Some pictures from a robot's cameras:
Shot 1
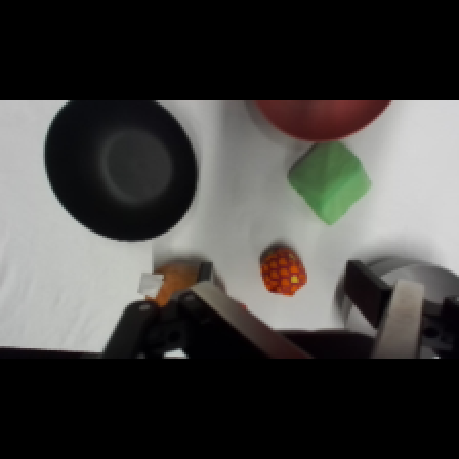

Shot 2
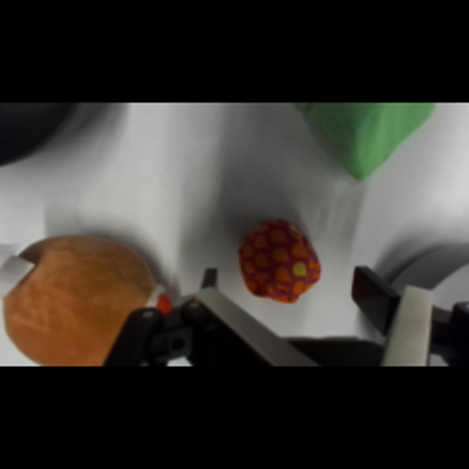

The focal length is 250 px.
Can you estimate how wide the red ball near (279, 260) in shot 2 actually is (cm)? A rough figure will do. 6 centimetres
